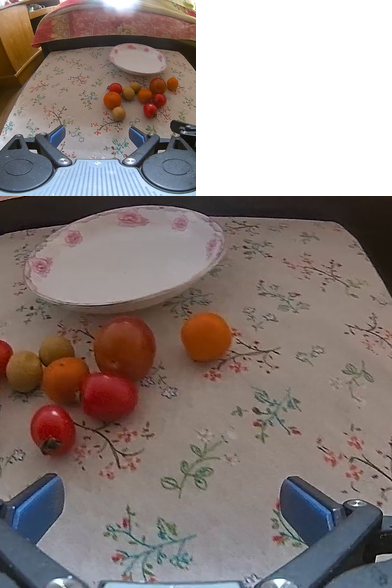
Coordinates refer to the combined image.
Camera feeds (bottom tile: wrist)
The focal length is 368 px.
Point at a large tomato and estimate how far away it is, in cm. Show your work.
Pixel: (124, 348)
Edge pixels: (95, 338), (155, 355)
Span in pixels = √((155 - 95)² + (355 - 338)²) = 62 px
Actual span ≈ 4.0 cm
Depth = focal length × actual span / span in pixels = 368 × 4.0 / 62 = 23.7 cm
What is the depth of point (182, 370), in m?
0.25
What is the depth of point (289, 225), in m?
0.37
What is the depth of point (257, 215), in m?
0.39
